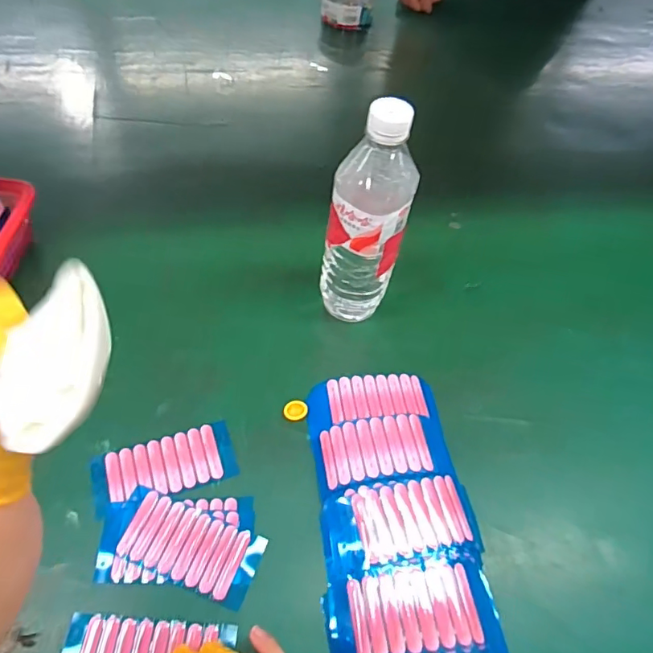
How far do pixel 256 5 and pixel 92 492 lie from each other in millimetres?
972

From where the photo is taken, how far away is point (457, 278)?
0.59 metres

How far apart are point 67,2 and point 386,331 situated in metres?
0.85

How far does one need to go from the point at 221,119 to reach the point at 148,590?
61.6 centimetres

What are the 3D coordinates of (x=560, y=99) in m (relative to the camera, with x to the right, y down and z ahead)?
(0.392, -0.380, 0.859)

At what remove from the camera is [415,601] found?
0.36 m

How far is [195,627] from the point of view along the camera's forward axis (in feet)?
1.18

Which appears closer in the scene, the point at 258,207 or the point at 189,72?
the point at 258,207

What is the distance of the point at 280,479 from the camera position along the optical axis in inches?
17.13

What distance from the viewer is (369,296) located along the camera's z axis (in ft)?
1.74

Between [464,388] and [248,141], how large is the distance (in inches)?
17.66

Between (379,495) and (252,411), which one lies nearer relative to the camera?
(379,495)

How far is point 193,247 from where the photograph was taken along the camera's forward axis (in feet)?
1.99

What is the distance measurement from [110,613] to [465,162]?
120.4cm

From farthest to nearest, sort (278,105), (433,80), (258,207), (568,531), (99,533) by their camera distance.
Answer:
(433,80)
(278,105)
(258,207)
(568,531)
(99,533)

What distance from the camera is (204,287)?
56.4 cm

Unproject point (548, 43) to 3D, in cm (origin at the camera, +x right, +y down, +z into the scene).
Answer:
(51.5, -65.8, 119.5)

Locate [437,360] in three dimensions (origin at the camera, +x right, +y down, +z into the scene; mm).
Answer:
(115, 36, 524)

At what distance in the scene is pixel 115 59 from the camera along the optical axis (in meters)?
0.81

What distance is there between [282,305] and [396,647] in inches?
13.61

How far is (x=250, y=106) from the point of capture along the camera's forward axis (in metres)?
0.76

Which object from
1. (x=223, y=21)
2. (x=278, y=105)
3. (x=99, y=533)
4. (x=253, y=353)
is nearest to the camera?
(x=99, y=533)

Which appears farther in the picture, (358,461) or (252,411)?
(252,411)
